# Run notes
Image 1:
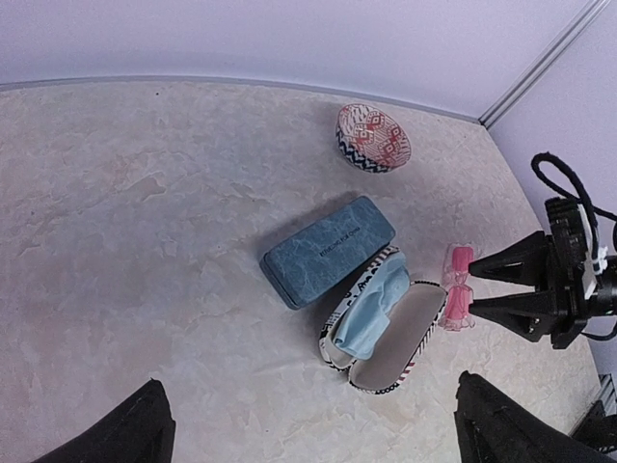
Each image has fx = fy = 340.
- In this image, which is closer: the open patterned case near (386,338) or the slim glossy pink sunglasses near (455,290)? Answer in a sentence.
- Checking the open patterned case near (386,338) against the slim glossy pink sunglasses near (455,290), the one with less depth is the open patterned case.
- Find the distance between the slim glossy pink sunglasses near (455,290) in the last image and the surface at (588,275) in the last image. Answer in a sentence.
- Between the slim glossy pink sunglasses near (455,290) in the last image and the surface at (588,275) in the last image, the distance is 0.228 m.
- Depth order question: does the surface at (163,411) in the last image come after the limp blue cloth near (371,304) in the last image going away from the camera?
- No.
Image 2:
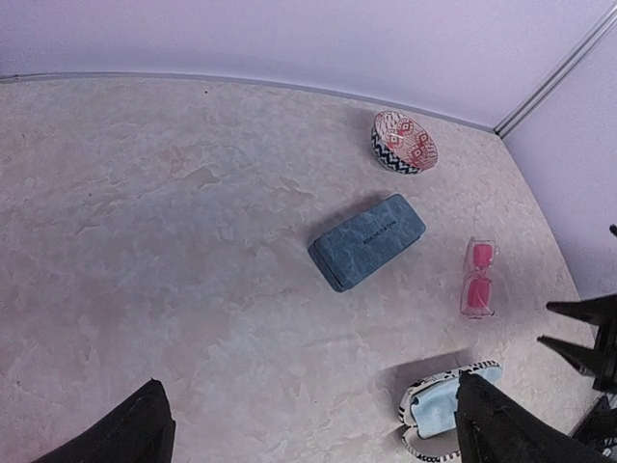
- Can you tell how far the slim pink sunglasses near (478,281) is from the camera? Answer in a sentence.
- The depth of the slim pink sunglasses near (478,281) is 0.461 m.
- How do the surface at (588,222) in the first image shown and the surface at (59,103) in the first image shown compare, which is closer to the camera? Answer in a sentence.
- When the surface at (588,222) in the first image shown and the surface at (59,103) in the first image shown are compared by distance to the camera, the closer is the surface at (588,222) in the first image shown.
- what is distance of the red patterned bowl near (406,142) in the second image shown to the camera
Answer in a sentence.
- The depth of the red patterned bowl near (406,142) in the second image shown is 0.546 m.
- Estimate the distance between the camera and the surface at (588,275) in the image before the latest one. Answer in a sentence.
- The camera sees the surface at (588,275) in the image before the latest one at a depth of 0.204 m.
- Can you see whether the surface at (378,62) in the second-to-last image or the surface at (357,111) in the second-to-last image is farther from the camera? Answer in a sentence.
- Comparing the surface at (357,111) in the second-to-last image and the surface at (378,62) in the second-to-last image, the more distant object is the surface at (378,62) in the second-to-last image.
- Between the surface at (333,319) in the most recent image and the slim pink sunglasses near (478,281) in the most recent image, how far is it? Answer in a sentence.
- The actual distance between the slim pink sunglasses near (478,281) in the most recent image and the surface at (333,319) in the most recent image is close to 0.247 m.
